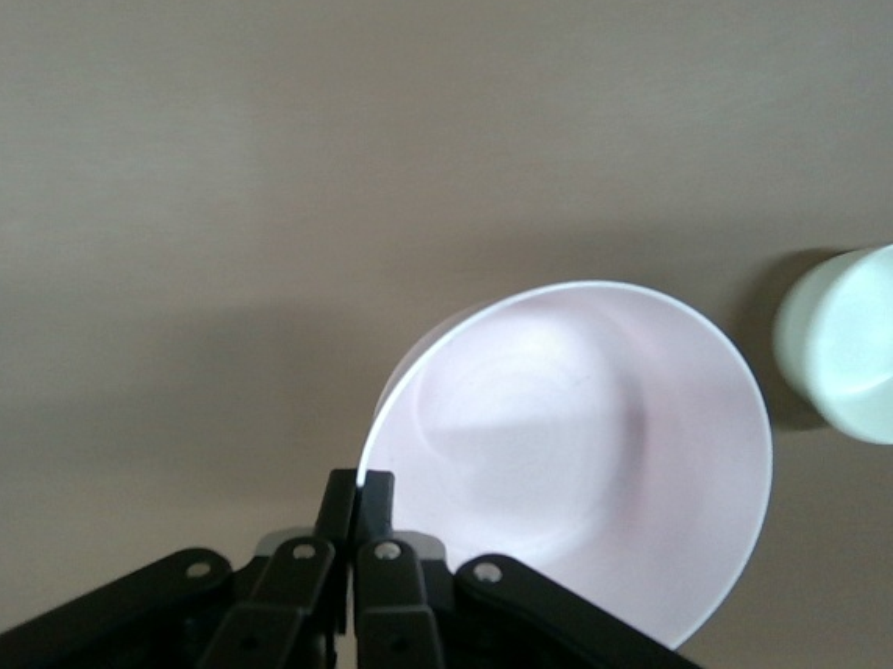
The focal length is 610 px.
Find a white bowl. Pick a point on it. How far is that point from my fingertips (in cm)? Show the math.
Where the fingertips would meet: at (360, 530), depth ≈ 16.4 cm
White bowl: at (836, 317), depth ≈ 34.7 cm
Ahead = object depth - fingertip depth = 34.7 - 16.4 = 18.3 cm
Right of the fingertips ≈ 26.3 cm
Down from the fingertips ≈ -5.3 cm
Total distance = √(ahead² + right² + down²) = √(18.3² + 26.3² + (-5.3)²) = 32.5 cm
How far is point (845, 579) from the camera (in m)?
0.40
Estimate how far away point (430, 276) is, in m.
0.36
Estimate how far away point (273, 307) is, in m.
0.36
